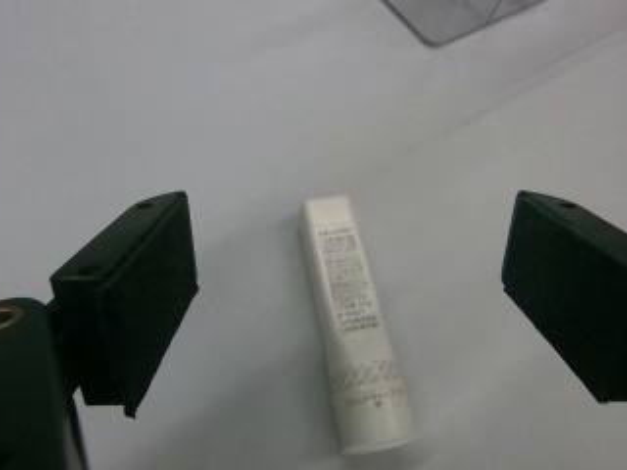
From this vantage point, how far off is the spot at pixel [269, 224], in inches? 7.1 in.
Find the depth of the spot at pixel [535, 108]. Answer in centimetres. 22.0 cm.
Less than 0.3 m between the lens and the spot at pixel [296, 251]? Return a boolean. True
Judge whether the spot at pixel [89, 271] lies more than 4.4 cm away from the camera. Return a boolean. True
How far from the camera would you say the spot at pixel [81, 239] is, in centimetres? 17.0 cm.
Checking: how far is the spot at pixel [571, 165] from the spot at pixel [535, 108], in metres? 0.036 m.
